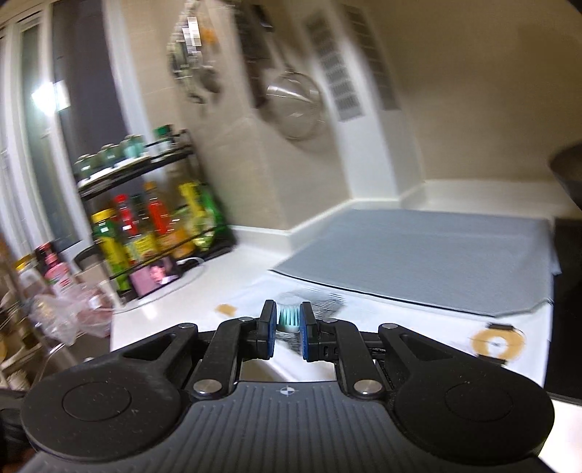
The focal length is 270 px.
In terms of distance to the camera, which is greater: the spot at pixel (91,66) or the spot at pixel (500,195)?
spot at pixel (91,66)
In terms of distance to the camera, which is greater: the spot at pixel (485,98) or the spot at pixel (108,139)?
spot at pixel (108,139)
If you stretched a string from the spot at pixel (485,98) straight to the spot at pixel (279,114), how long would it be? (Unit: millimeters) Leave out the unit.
473
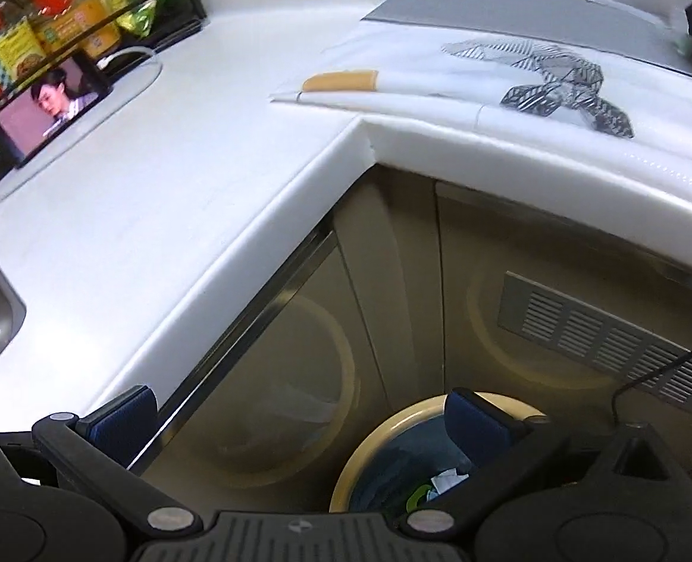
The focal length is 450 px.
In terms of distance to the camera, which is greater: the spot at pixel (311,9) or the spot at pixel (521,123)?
spot at pixel (311,9)
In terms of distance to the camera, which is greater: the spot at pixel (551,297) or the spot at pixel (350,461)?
spot at pixel (350,461)
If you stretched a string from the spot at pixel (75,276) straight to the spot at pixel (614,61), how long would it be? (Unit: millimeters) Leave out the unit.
426
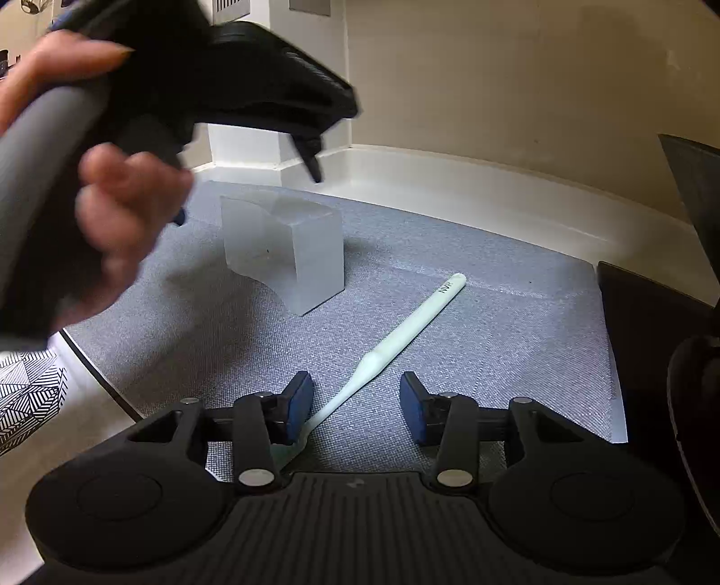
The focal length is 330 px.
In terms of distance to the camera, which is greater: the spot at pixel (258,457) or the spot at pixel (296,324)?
spot at pixel (296,324)
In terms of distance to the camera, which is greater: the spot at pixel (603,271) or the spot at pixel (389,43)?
spot at pixel (389,43)
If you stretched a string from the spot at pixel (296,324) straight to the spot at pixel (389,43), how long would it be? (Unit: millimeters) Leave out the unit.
396
